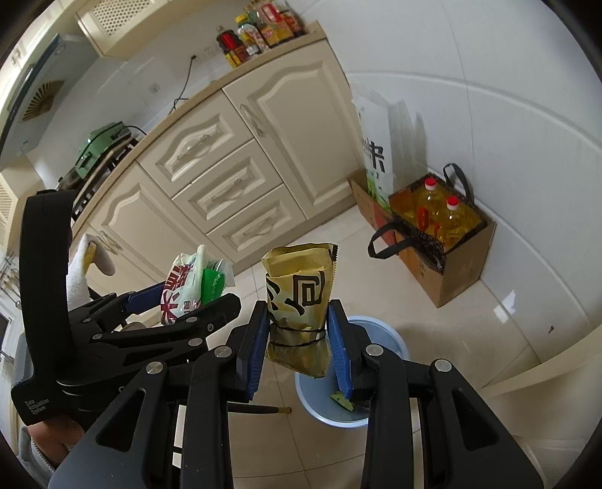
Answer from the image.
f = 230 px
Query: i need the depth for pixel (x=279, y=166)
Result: About 788 millimetres
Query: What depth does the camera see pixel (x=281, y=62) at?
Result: About 547 millimetres
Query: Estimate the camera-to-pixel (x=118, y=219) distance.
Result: About 705 millimetres
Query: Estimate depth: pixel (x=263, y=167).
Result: About 775 millimetres
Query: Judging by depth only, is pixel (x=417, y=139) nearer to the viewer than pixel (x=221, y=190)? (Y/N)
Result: Y
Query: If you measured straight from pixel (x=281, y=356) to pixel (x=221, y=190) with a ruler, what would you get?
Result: About 766 millimetres
